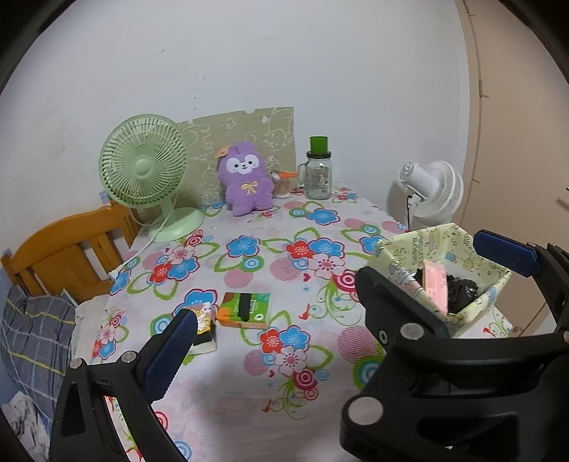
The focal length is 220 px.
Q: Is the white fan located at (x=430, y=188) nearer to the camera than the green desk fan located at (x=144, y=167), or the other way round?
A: The green desk fan.
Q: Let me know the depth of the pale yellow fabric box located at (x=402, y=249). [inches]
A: 11.8 inches.
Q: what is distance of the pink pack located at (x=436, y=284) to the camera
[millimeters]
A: 251 millimeters.
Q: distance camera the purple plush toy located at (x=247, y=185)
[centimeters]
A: 57.0 centimeters.
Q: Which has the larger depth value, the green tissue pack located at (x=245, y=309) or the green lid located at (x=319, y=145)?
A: The green lid.
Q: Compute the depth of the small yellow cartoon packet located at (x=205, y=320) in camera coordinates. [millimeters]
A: 287 millimeters.
